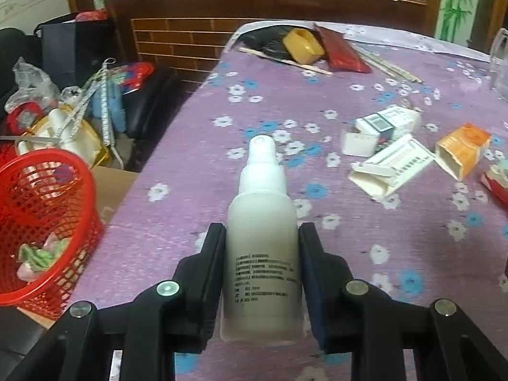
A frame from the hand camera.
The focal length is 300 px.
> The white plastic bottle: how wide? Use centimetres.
2.7 cm
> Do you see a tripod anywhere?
No
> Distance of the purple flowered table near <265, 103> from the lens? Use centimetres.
43.5 cm
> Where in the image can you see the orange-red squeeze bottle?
The camera can't see the orange-red squeeze bottle from here.
